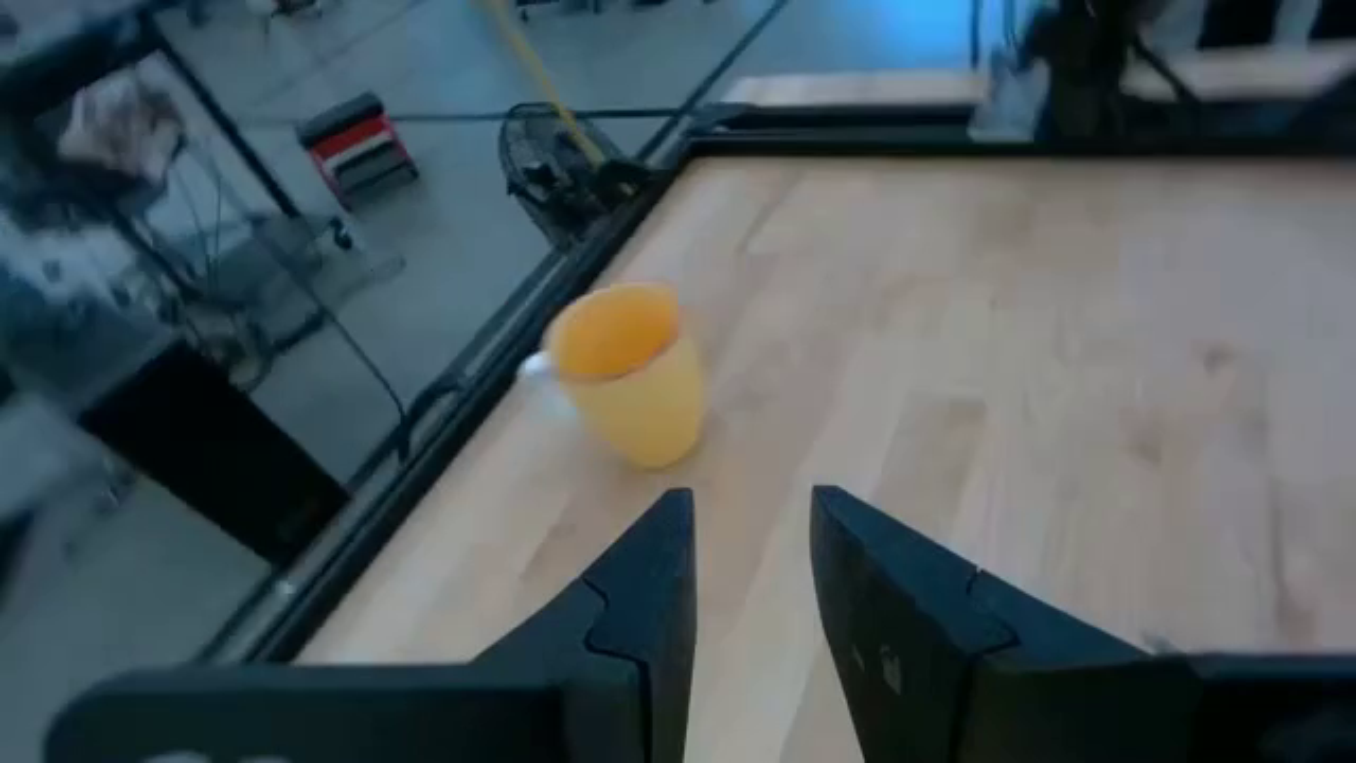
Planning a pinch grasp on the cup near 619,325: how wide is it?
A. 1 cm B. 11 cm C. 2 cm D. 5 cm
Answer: B.
